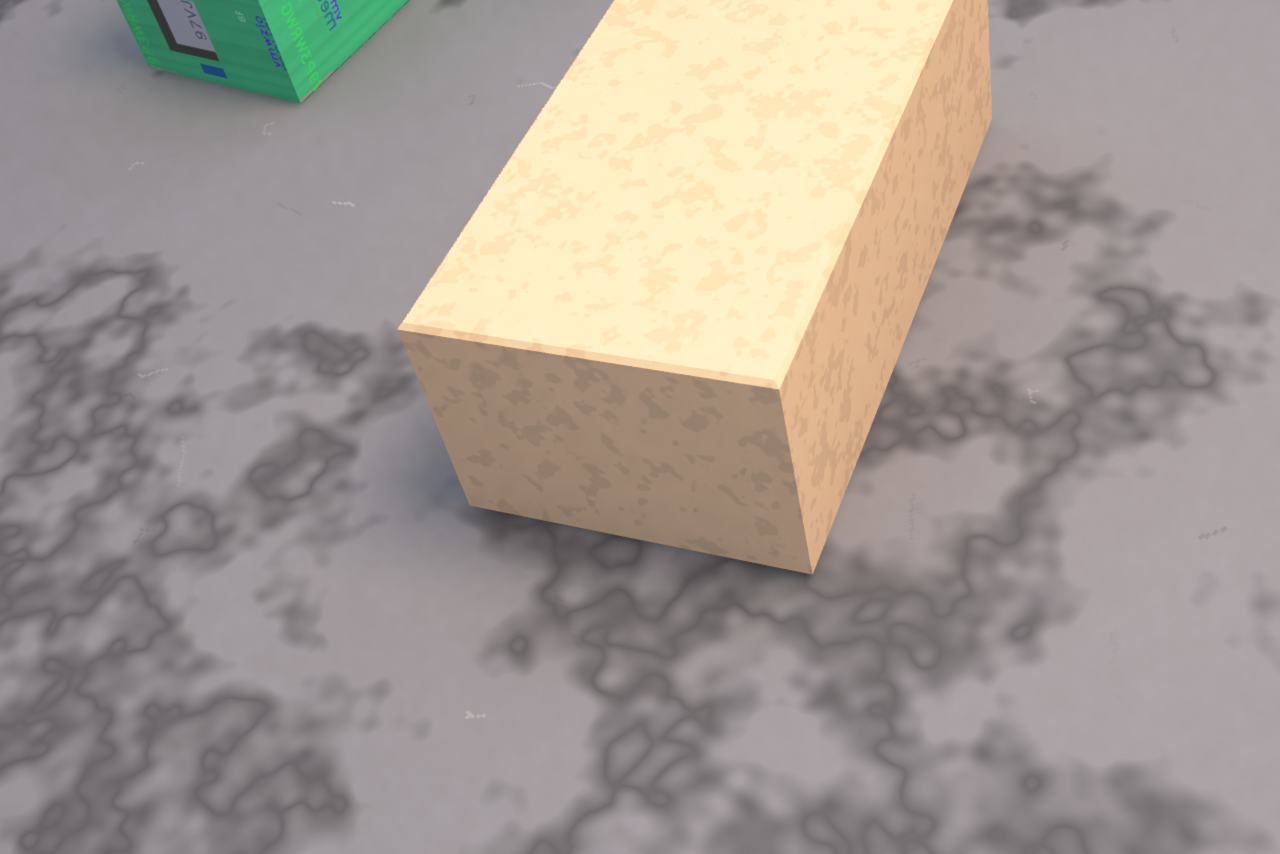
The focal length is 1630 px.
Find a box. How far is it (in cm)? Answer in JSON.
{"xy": [705, 268], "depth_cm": 23.1}
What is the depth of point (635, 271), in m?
0.23
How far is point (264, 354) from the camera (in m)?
0.30
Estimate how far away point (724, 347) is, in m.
0.22
